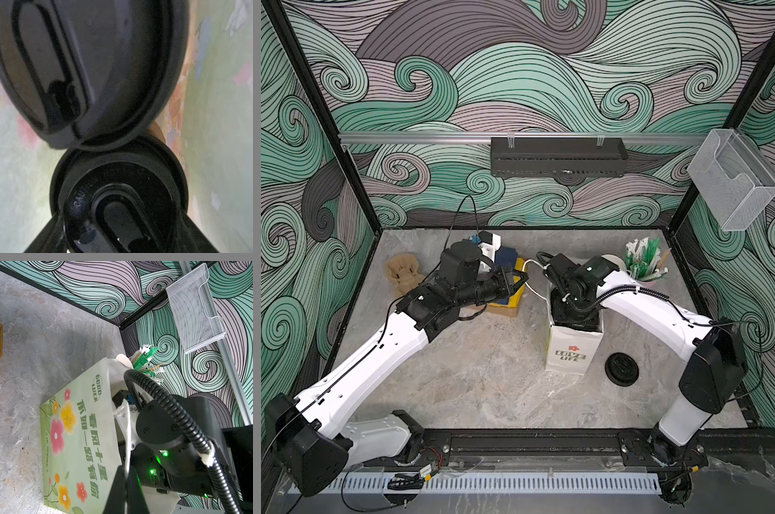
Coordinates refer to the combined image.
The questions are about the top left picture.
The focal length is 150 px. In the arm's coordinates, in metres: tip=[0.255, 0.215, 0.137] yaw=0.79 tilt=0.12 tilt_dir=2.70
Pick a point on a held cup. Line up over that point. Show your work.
Held cup: at (119, 179)
Spot straight below the gripper: (117, 212)
Offset right in the image ≈ 0.002 m
Offset up in the image ≈ 0.028 m
Image right, in the arm's axes = (cos(yaw), sin(yaw)) = (cos(0.79), sin(0.79)) = (0.704, 0.710)
Image up, in the arm's axes = (-sin(yaw), cos(yaw)) = (-0.710, 0.704)
Move = offset right · image right + offset up · image up = 0.002 · (0.704, 0.710) + 0.028 · (-0.710, 0.704) = (-0.018, 0.021) m
New position = tip + move = (0.255, 0.215) + (-0.018, 0.021) = (0.237, 0.236) m
Length of the move = √((-0.018)² + 0.021²) = 0.028 m
Already lined up (within 0.02 m)? 0.028 ≥ 0.02, so no
